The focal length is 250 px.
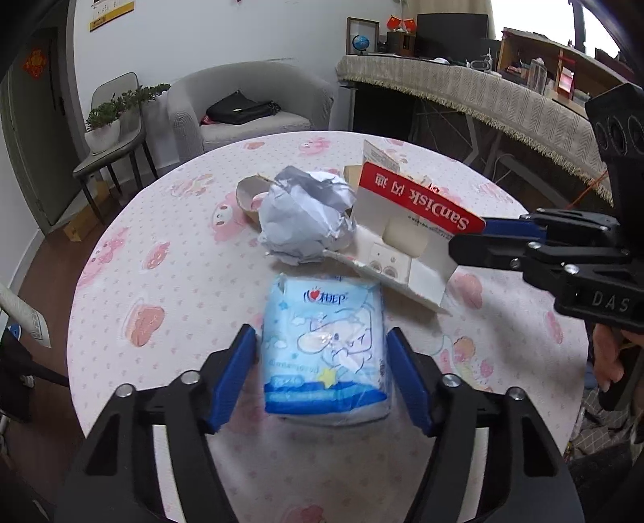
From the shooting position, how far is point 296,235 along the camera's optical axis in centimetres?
12.8

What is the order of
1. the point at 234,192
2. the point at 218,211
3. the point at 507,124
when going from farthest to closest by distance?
the point at 507,124 > the point at 234,192 > the point at 218,211

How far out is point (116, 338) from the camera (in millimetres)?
115

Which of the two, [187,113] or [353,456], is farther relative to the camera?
[187,113]

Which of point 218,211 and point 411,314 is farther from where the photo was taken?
point 218,211

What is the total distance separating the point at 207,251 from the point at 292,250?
0.075 metres

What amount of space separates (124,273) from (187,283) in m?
0.067

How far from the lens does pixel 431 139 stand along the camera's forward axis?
1320 millimetres

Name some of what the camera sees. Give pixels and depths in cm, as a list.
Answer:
- torn red-and-white SanDisk card package (407, 225): 13.5 cm
- round pink table (160, 281): 14.8 cm
- brown cardboard tube (250, 197): 18.8 cm
- crumpled white paper ball (304, 215): 12.5 cm
- blue tissue pack (324, 354): 10.0 cm

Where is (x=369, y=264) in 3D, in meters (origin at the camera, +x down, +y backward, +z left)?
(-0.001, -0.139, -0.028)

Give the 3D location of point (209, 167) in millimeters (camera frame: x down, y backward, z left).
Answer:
(-125, -271, 139)

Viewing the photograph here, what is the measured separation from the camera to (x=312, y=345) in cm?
10.2

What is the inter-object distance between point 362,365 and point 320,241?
0.066m

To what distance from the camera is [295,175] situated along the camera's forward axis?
0.411 feet

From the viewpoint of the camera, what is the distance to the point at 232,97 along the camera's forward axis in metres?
1.053

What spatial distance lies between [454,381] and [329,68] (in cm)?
178.4

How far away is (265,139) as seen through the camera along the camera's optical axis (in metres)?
0.331

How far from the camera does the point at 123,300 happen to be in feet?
0.444
